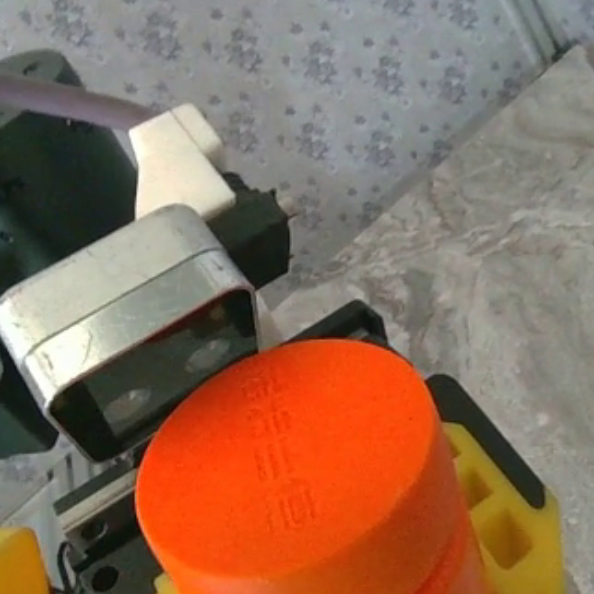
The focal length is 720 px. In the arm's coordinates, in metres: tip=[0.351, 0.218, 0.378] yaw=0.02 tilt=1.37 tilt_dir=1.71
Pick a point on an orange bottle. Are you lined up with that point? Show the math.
Orange bottle: pixel (301, 510)
Where the gripper would land, going straight down: (335, 557)
Offset right in the picture: about -0.002 m
Offset up in the picture: about 0.005 m
Picture right, in the arm's axes = (cos(yaw), sin(yaw)) = (cos(0.02), sin(0.02)) = (1.000, 0.020)
Picture up, in the arm's axes = (-sin(yaw), cos(yaw)) = (-0.020, 1.000)
Move = offset right * picture right + offset up * picture up = -0.002 * (1.000, 0.020) + 0.005 * (-0.020, 1.000) = (-0.002, 0.005) m
Target = tip + move = (0.351, 0.218) + (-0.002, 0.005) = (0.349, 0.223) m
Length of the move = sqrt((-0.002)^2 + 0.005^2) = 0.005 m
Lined up (within 0.02 m)? 0.005 < 0.02, so yes
